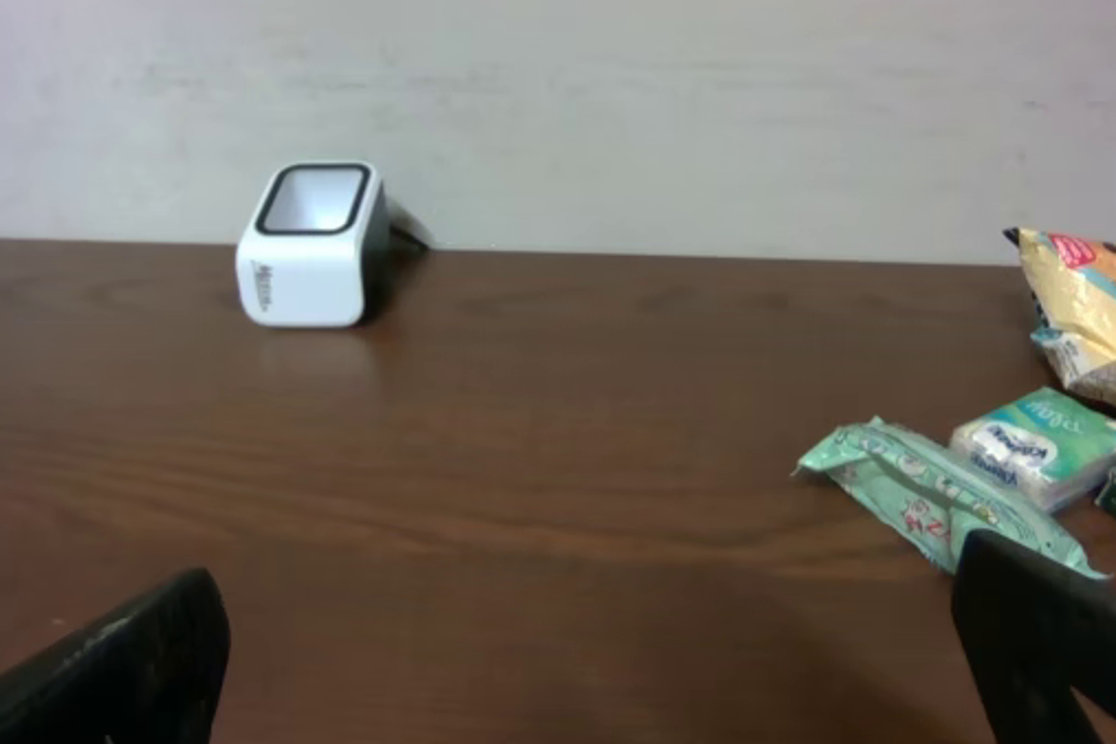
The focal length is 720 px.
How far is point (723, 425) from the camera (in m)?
0.400
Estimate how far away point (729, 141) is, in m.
0.548
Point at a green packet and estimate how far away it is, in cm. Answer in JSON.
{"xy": [936, 498], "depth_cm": 29.7}
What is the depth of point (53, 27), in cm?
56.7
